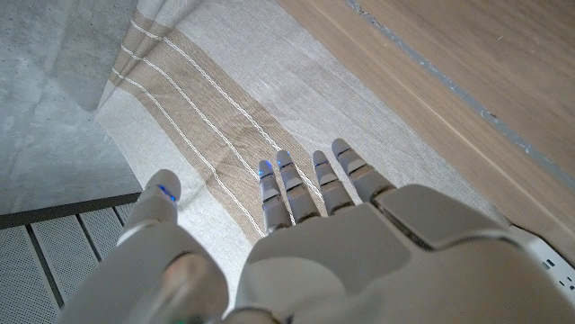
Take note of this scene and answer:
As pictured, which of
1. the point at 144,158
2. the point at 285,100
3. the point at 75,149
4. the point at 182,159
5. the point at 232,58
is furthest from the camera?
the point at 75,149

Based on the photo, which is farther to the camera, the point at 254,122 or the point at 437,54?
the point at 254,122

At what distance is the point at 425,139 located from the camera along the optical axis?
1.529ft

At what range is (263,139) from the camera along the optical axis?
2.047 ft

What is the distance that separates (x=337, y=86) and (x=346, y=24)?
205 millimetres

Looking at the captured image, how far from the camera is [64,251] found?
3.680ft

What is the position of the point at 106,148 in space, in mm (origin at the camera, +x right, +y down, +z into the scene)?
(-1049, -98, 1190)

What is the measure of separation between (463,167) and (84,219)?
1.897m

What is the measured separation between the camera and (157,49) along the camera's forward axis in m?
0.790

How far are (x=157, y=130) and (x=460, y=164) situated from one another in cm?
96.4

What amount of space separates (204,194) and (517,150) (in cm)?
73.6

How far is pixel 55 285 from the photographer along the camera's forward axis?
1014mm

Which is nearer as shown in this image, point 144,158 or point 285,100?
point 285,100

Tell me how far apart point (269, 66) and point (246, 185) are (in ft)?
1.155

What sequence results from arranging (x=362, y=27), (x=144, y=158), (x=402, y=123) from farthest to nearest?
1. (x=144, y=158)
2. (x=402, y=123)
3. (x=362, y=27)

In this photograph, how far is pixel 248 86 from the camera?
2.129ft

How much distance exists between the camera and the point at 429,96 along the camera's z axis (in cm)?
30.4

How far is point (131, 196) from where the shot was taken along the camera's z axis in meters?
1.624

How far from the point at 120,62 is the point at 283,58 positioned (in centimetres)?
78.6

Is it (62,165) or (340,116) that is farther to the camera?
(62,165)

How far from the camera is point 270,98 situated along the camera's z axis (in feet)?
2.037

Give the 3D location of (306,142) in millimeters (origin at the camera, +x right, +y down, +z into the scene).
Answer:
(69, -64, 578)

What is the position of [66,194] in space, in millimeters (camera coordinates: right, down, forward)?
(-1327, 157, 1225)
